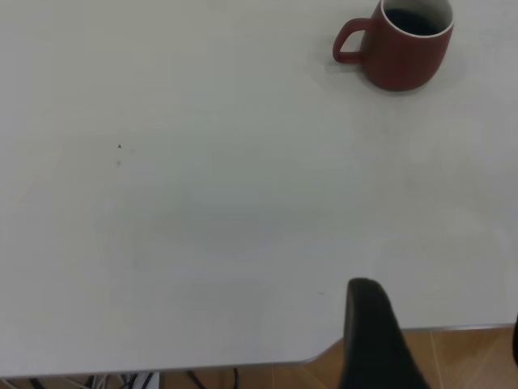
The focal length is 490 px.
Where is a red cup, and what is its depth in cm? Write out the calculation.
Pixel: (400, 60)
Opposite edges: (333, 45), (447, 45)
Span in the image = 447 − 333 = 114 px
Real span ≈ 12.3 cm
Distance = focal length × real span ÷ span in the image = 490 × 12.3 ÷ 114 = 52.9 cm
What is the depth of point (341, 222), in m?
0.513
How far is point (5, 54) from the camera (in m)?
0.593
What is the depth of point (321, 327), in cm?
46.5
